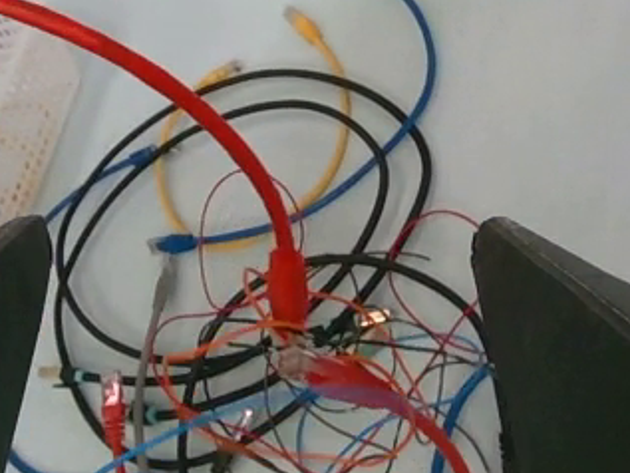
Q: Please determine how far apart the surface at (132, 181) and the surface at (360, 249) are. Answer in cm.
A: 22.9 cm
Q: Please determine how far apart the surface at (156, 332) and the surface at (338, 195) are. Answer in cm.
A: 16.1 cm
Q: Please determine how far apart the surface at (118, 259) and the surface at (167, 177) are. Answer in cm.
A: 7.5 cm
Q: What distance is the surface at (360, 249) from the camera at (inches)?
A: 19.5 in
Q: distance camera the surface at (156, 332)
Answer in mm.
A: 553 mm
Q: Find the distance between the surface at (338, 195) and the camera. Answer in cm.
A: 53.3 cm
